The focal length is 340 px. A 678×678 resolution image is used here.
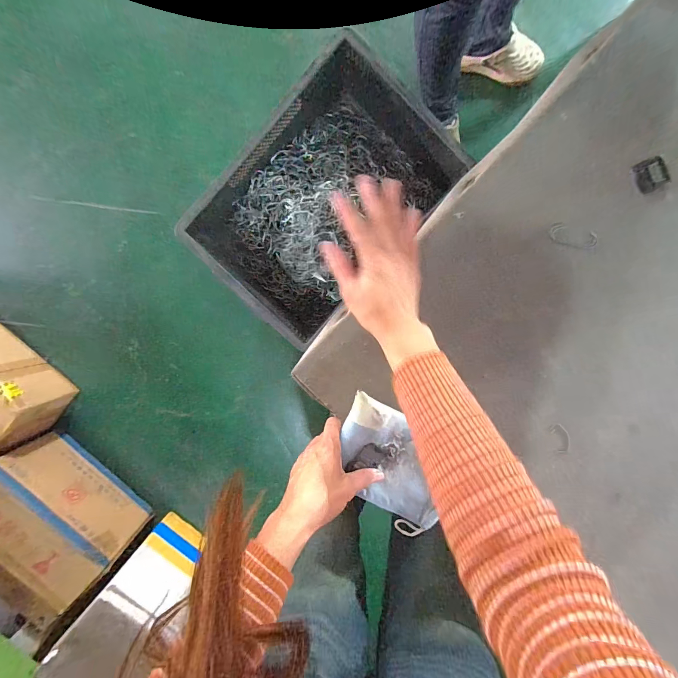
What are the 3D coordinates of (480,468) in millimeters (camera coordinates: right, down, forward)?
(108, 99, 260)

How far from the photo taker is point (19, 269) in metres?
1.089

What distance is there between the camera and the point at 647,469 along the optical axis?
1.392ft

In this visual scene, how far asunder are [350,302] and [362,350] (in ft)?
0.287

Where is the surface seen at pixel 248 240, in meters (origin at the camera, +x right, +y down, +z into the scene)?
(-0.137, -0.149, 0.514)

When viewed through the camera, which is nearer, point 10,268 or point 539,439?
point 539,439

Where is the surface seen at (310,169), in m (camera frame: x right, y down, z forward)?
(-0.041, -0.246, 0.495)

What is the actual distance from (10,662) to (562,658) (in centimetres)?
133.3

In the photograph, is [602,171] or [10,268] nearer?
[602,171]

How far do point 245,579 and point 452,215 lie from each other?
0.416m

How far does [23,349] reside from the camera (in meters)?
1.085

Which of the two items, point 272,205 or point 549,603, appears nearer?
point 549,603

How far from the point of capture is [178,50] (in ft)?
3.099

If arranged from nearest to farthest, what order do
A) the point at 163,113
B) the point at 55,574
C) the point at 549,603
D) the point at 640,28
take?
the point at 549,603 < the point at 640,28 < the point at 55,574 < the point at 163,113

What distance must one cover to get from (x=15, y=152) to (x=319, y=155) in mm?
1178

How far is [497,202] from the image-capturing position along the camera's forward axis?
1.280 feet

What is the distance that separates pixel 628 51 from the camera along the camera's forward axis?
1.201 feet

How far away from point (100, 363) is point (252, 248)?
2.903 feet

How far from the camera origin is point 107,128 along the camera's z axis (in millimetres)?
1035

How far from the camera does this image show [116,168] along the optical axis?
3.434 ft

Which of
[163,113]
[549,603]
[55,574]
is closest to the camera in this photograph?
[549,603]

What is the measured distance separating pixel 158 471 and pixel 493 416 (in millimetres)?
1094

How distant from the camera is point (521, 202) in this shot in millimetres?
389
